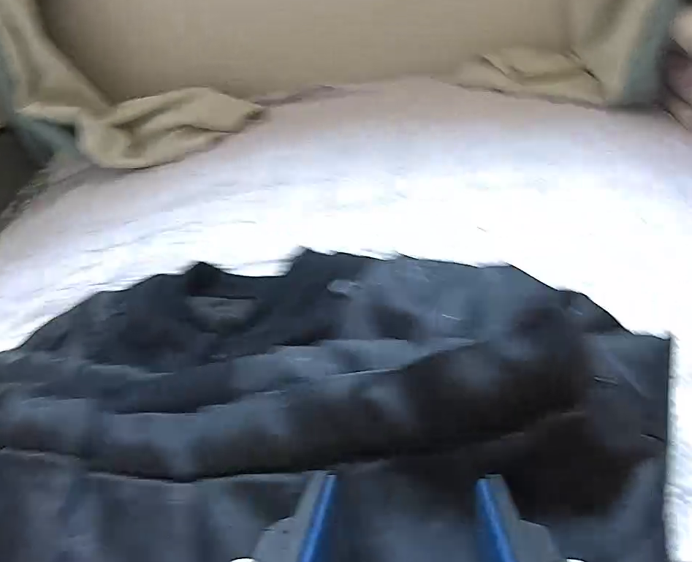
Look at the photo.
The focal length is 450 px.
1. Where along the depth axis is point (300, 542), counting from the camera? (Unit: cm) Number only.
7.8
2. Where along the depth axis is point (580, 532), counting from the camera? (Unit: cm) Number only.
12.3
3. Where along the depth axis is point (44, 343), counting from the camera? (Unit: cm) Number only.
33.3
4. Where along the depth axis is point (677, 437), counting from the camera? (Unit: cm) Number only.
16.8
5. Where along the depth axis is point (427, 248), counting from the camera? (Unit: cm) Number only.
34.3
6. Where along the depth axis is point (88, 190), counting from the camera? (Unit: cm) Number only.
75.4
